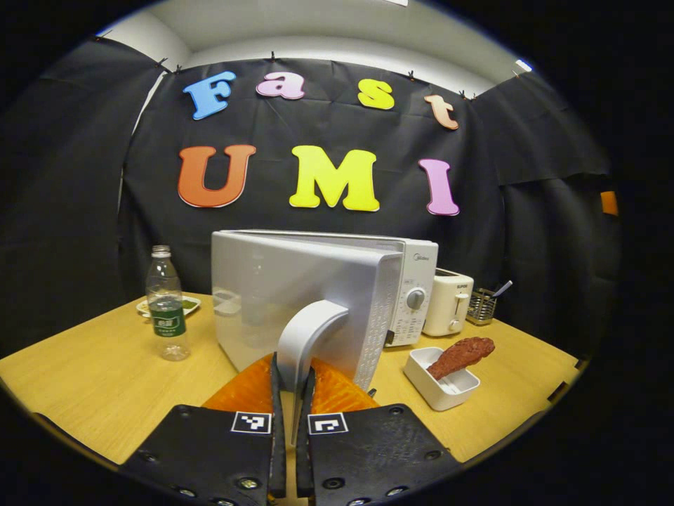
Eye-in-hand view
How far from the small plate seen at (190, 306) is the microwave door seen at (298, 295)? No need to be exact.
0.52 metres.
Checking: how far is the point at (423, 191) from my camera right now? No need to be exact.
0.85 metres.
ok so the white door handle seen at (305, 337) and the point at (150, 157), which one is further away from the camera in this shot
The point at (150, 157).
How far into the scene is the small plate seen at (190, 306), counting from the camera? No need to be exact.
0.49 metres.
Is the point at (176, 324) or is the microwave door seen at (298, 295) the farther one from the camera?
The point at (176, 324).
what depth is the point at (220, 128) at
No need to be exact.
0.69 metres.
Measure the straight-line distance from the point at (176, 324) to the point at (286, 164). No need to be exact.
0.73 metres.
